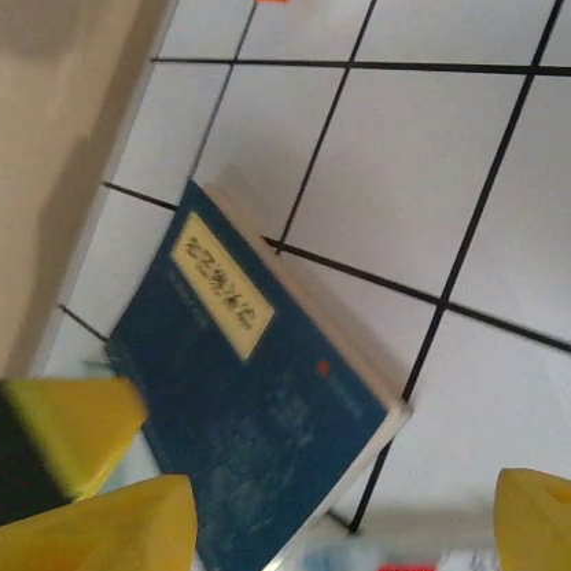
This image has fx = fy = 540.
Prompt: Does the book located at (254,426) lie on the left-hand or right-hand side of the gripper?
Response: Relative to the end effector, the book located at (254,426) falls on the left.

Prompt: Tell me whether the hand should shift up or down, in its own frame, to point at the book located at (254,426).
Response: To aim directly at the book located at (254,426), the end effector must shift, in its own frame, down.

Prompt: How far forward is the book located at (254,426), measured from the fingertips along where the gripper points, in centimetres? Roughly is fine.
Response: Counting only the direction the gripper points, the book located at (254,426) is ahead of the jaw tips by 13 centimetres.

